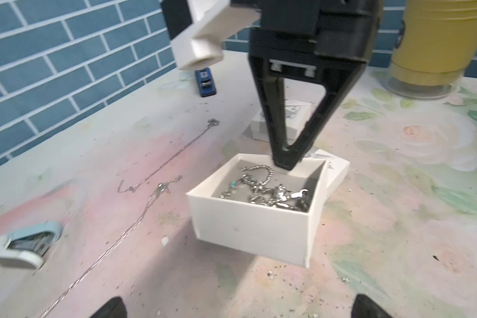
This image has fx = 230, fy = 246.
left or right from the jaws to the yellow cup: right
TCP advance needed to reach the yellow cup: 310 millimetres
